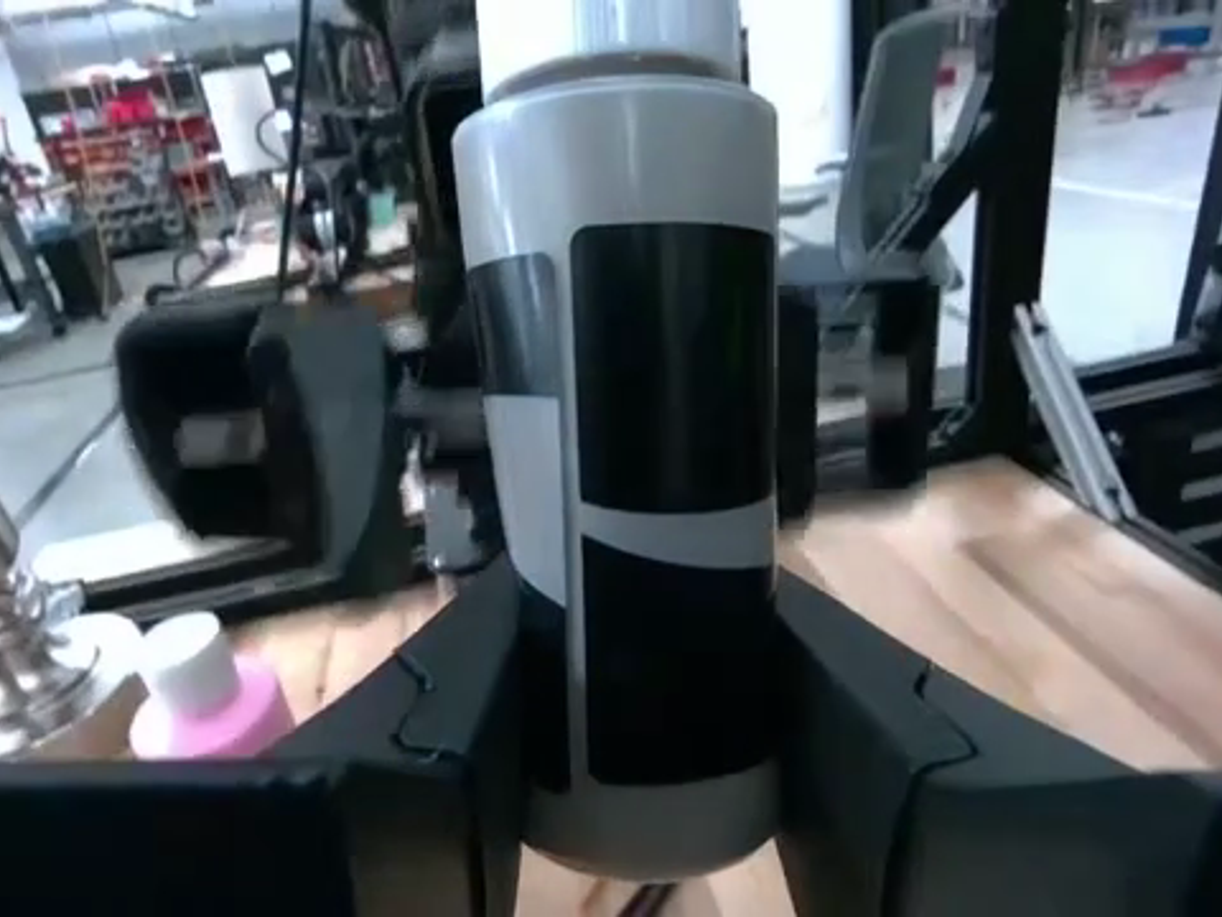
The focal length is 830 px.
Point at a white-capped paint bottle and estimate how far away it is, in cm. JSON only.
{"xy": [625, 434], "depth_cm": 7.9}
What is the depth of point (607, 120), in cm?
7.5
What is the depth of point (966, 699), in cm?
6.8
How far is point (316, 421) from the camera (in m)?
0.175
